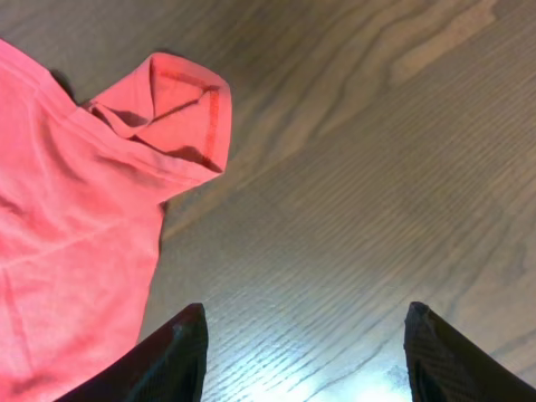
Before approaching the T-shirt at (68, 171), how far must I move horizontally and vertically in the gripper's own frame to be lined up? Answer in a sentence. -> To center the T-shirt at (68, 171) on the tool axis, the gripper moves 18.0 cm left and 2.3 cm down.
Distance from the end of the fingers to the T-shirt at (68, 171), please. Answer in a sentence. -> The T-shirt at (68, 171) sits 25.8 cm from the gripper's fingertips.
